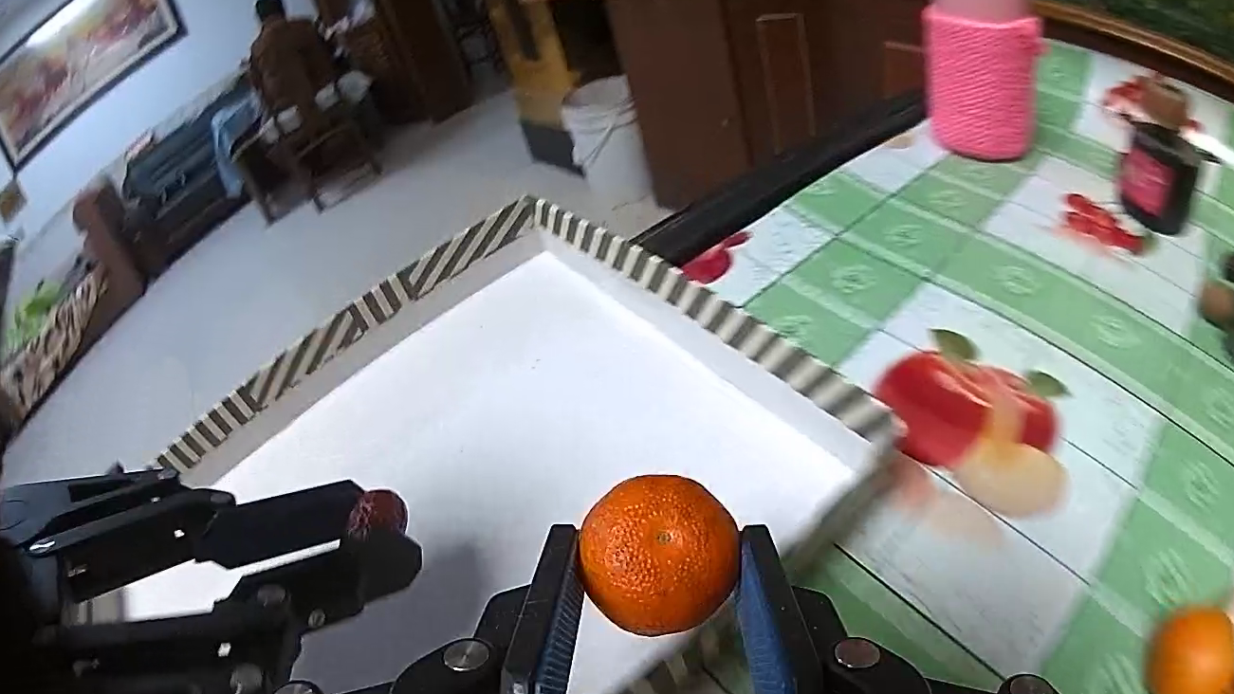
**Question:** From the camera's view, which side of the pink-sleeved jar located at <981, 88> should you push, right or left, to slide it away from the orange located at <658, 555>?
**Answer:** left

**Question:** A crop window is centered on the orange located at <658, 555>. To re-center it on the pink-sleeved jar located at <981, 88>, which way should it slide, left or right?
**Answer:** right

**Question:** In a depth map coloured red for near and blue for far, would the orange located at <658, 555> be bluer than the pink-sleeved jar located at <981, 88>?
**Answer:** no

